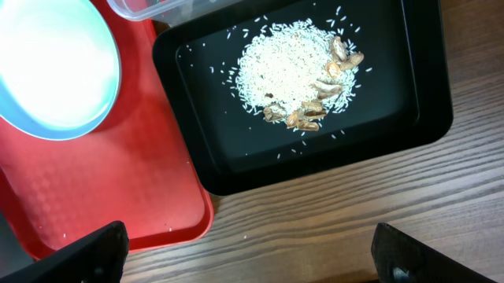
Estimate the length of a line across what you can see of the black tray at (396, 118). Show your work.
True span ≈ 27.0 cm
Edges: (175, 113), (444, 45)
Span in the image = √((444 - 175)² + (113 - 45)²) = 277 px
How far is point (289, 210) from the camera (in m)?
0.331
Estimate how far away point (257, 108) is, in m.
0.298
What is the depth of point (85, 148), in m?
0.334
